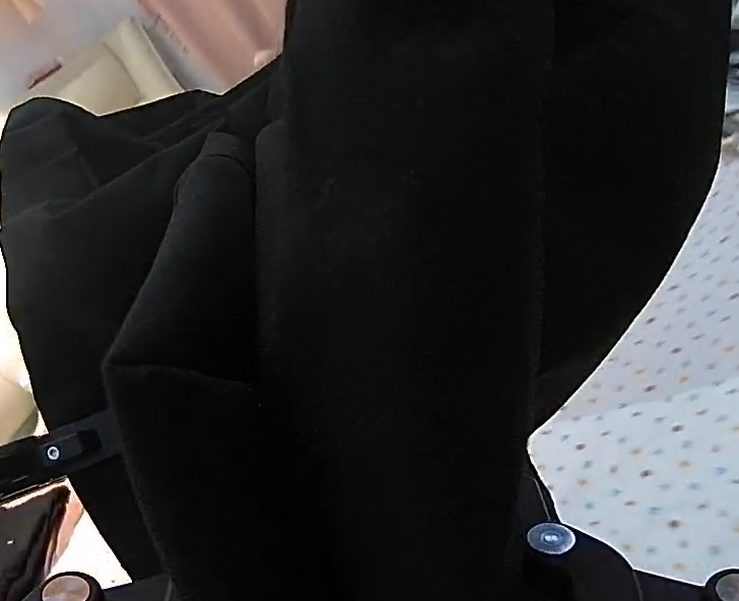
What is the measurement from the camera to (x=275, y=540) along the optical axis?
0.217ft

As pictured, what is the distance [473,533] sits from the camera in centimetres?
6.7

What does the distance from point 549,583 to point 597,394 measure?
0.487 metres

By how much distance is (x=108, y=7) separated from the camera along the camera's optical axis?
1988mm

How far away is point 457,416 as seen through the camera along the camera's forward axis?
0.218 ft

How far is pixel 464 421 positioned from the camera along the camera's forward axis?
67 millimetres

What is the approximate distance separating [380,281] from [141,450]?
0.031 meters

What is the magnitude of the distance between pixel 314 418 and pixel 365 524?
0.043ft

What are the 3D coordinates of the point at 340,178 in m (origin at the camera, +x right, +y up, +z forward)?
(-0.003, 0.013, 0.067)

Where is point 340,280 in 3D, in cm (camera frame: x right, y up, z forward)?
(-0.3, 0.2, 6.7)

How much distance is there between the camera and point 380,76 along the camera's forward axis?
65mm

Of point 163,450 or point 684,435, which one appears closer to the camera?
point 163,450

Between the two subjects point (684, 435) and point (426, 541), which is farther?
point (684, 435)

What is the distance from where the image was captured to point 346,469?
0.222ft

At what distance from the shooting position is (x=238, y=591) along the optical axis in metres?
0.063

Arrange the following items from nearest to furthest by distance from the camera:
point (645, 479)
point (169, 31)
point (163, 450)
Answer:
1. point (163, 450)
2. point (645, 479)
3. point (169, 31)

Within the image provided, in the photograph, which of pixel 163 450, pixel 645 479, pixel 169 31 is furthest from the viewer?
pixel 169 31

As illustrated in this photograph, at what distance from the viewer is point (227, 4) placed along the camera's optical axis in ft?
5.904

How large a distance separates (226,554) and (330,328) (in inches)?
1.07

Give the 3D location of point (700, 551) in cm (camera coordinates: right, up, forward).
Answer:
(21.7, -17.2, 36.1)

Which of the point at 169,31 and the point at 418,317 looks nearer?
the point at 418,317
